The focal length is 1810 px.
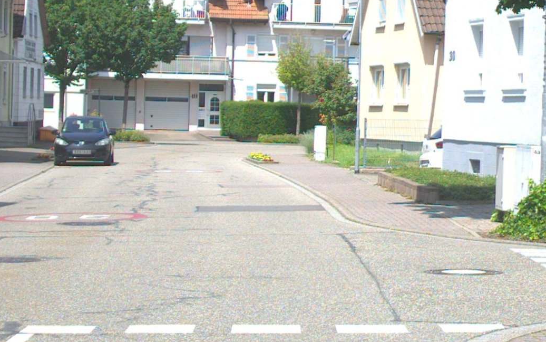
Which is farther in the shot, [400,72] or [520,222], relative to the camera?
[400,72]

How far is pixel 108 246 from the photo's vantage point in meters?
20.9

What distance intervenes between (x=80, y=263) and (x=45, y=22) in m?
58.0

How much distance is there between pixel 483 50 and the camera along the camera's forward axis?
3704cm

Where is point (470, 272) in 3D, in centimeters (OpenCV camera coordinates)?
(195, 99, 1774)

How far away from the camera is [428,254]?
1968cm

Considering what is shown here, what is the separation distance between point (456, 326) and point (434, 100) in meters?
46.4

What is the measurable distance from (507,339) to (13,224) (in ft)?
46.5

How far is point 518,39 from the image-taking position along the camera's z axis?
35.2 meters

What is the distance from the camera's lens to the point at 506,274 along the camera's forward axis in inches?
694

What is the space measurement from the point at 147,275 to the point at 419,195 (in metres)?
15.6

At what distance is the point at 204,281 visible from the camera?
54.5ft

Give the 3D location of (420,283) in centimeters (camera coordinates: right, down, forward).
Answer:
(134, 102, 1642)

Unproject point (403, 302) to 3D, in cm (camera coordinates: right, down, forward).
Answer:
(107, 107, 1478)

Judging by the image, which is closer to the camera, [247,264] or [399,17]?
[247,264]

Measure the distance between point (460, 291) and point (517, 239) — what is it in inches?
275

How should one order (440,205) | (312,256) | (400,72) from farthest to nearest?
(400,72) → (440,205) → (312,256)

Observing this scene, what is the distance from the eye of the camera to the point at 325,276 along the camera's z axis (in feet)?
55.9

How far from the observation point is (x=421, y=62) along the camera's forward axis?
6140 cm

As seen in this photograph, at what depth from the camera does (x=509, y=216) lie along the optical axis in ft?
83.5

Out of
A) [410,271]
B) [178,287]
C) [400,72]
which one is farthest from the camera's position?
[400,72]

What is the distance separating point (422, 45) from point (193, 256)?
4220 cm

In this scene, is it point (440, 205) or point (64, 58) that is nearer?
point (440, 205)
